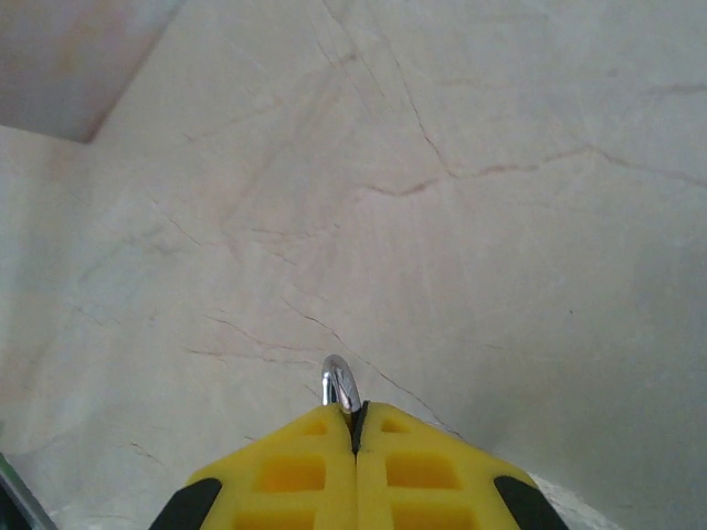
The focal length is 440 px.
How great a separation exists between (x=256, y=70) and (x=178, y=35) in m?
0.068

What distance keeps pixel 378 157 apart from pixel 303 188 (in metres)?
0.034

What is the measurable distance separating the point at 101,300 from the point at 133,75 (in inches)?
5.18

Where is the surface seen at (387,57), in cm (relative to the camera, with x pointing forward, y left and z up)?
(13.9, -1.3, 6.7)

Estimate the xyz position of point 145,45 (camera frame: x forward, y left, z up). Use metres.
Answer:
(0.227, 0.107, 0.116)

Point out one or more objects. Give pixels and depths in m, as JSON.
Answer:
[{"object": "tin", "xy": [66, 66], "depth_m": 0.219}]

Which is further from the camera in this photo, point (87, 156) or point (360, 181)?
point (87, 156)

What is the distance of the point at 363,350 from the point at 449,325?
3.1cm

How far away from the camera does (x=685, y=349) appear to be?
9.2 cm

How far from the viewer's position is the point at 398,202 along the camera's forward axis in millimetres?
136

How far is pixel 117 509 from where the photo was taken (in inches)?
9.52

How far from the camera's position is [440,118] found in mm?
128

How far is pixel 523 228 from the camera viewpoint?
0.113 metres

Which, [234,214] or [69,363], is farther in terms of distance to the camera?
[69,363]

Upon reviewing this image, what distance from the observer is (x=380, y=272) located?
13.9 centimetres

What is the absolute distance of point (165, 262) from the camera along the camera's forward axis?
0.710 ft

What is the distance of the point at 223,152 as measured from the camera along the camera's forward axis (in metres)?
0.189

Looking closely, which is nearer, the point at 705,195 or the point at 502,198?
the point at 705,195
